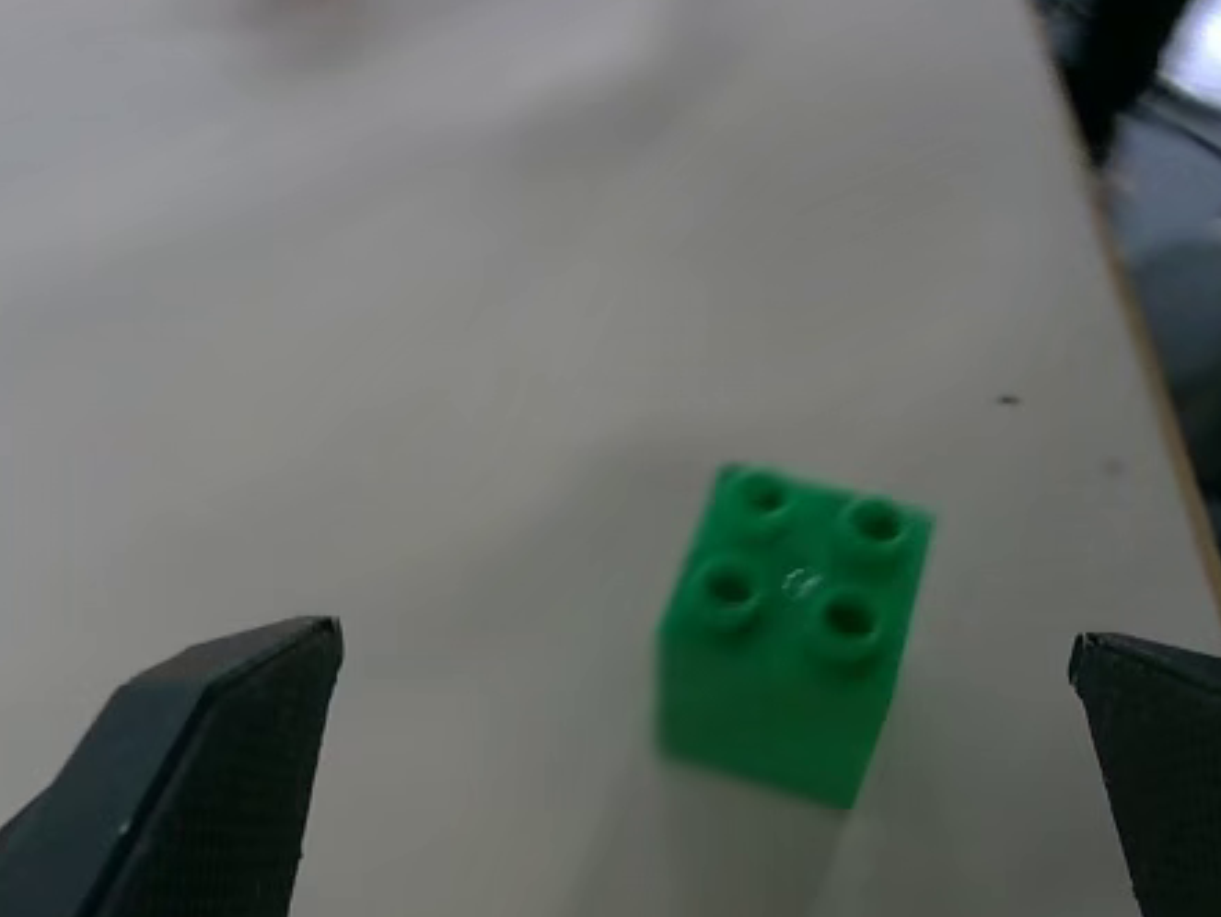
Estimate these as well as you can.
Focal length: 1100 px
The real-world width of the green cube is close to 30 mm.
Judging from the image, the green cube is about 43 mm long.
